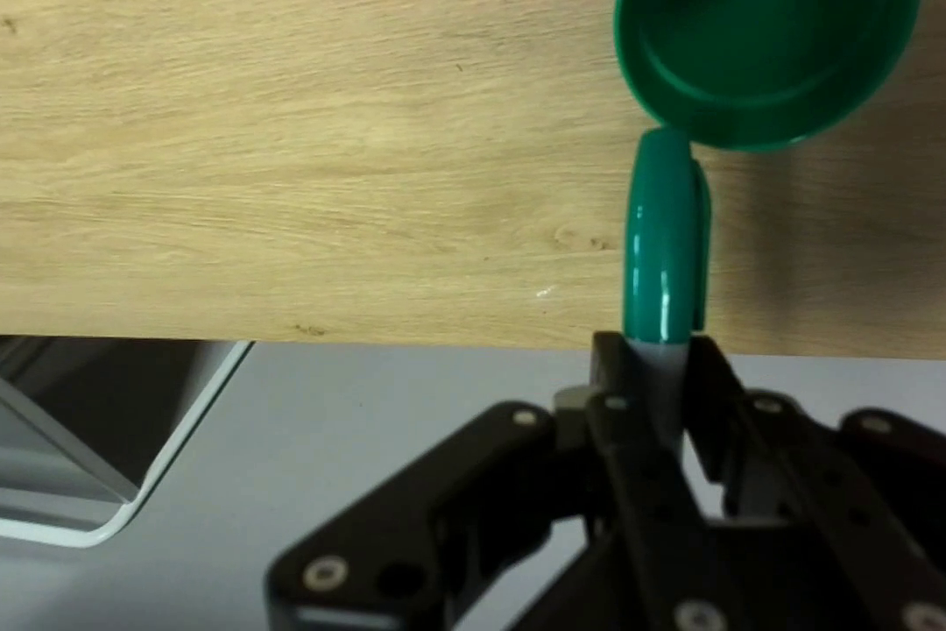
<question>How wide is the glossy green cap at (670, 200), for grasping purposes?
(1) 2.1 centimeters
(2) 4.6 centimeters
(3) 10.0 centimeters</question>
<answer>1</answer>
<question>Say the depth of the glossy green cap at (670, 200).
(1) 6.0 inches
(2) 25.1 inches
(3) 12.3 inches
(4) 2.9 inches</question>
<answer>1</answer>
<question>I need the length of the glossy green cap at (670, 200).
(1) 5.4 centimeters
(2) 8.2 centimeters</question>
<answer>1</answer>
